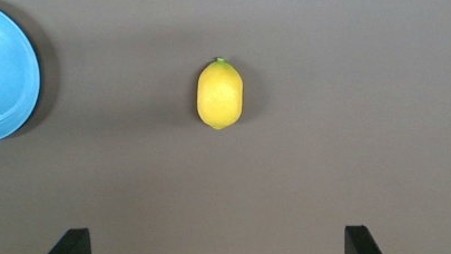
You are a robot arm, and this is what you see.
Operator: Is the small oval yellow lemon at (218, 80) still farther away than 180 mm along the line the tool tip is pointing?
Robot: yes
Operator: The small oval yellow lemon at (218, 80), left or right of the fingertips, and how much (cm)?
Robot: Roughly 2.1 cm to the left.
